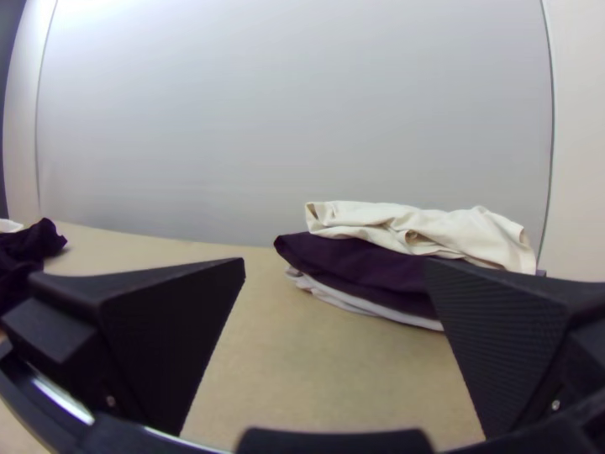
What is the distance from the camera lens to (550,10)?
393 millimetres

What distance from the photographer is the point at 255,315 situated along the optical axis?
14.25 inches

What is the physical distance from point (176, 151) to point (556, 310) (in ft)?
2.611

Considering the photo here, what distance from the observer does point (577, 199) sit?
493mm

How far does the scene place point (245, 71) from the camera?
619 mm

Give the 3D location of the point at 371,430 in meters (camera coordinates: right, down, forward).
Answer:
(0.049, 0.168, 0.187)

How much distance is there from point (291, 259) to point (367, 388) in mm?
206

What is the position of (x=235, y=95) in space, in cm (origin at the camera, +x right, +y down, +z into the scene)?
(-17.0, -31.3, 63.9)

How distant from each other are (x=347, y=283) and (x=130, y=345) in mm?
322

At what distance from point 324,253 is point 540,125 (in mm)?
683

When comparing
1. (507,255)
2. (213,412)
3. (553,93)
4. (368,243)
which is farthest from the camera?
(553,93)

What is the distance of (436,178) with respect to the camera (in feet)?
2.055

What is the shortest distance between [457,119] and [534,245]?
443 mm

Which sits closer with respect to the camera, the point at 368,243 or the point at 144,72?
the point at 368,243

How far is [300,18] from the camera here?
22.08 inches

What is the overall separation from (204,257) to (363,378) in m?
0.386

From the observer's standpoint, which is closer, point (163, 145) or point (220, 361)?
point (220, 361)

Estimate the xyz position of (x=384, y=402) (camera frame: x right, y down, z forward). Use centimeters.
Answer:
(6.6, 15.9, 21.6)

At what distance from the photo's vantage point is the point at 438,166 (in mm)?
617

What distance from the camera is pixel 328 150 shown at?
0.646m

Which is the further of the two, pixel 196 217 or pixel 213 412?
pixel 196 217

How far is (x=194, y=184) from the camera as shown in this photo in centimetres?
71.8

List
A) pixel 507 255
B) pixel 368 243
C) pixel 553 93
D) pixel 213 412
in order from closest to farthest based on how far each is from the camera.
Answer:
pixel 213 412
pixel 507 255
pixel 368 243
pixel 553 93
